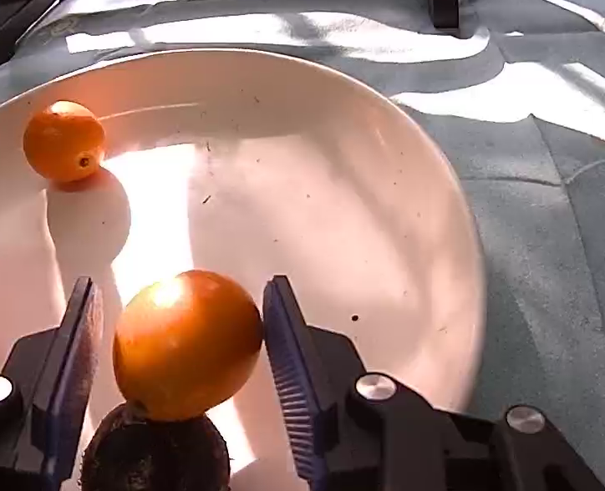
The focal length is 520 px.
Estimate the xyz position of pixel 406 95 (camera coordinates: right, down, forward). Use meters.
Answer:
(0.055, -0.074, 0.252)

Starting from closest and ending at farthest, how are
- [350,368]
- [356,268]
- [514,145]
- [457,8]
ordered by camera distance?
[350,368] < [356,268] < [514,145] < [457,8]

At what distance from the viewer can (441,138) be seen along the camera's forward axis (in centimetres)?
22.6

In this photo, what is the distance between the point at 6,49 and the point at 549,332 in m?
0.413

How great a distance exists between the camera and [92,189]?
22.0 centimetres

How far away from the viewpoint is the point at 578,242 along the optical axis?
17.4cm

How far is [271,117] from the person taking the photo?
228 mm

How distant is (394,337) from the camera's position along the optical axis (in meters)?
0.159

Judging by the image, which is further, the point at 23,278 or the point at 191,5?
the point at 191,5

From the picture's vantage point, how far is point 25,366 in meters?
0.081

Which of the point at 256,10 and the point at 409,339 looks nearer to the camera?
the point at 409,339

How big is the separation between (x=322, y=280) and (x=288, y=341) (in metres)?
0.083

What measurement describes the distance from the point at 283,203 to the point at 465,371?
10.7cm

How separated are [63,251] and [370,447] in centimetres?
16.7

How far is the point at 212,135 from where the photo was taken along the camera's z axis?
0.234 meters

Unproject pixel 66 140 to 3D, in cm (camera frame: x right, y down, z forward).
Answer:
(-10.2, -4.4, 20.3)

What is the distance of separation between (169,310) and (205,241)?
0.299 ft

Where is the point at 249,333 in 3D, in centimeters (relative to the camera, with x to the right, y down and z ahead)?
(-1.1, 1.9, 11.1)

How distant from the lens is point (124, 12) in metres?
0.345

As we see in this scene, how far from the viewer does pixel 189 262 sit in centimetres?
19.0

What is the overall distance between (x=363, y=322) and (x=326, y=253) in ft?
0.105

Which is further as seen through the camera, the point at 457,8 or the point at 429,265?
the point at 457,8

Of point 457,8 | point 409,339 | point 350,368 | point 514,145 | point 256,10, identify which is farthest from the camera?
point 256,10
